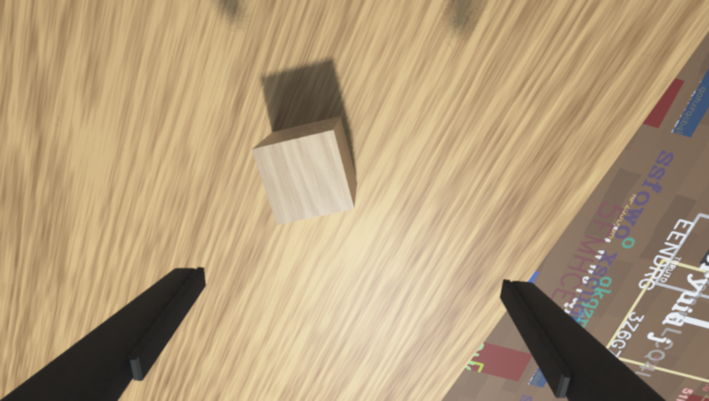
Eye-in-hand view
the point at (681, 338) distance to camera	8.9 inches
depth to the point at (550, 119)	7.3 inches
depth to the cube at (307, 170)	6.4 inches
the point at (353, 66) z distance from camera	7.1 inches
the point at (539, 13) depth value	6.7 inches
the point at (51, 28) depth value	7.1 inches
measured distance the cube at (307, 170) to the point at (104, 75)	4.4 inches
